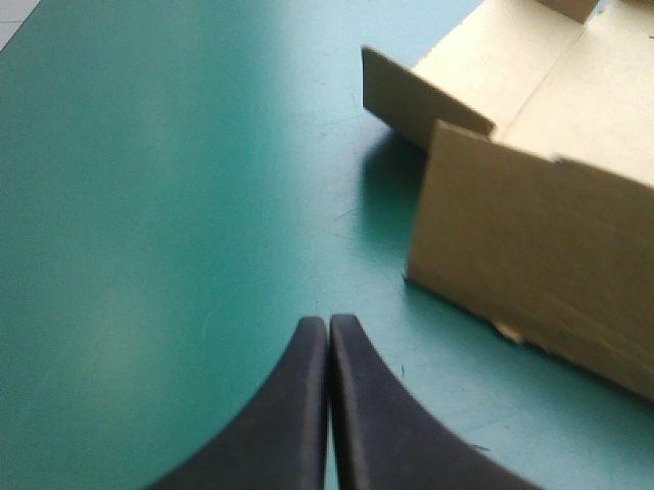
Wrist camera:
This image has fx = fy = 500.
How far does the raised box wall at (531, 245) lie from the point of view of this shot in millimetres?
257
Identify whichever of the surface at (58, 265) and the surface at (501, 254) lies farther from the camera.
surface at (58, 265)
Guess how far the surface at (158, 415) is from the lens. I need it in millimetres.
266
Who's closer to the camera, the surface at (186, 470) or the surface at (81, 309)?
surface at (186, 470)
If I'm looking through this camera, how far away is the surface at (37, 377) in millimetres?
282
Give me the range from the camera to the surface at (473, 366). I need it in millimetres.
280
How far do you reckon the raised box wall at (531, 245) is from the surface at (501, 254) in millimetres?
18
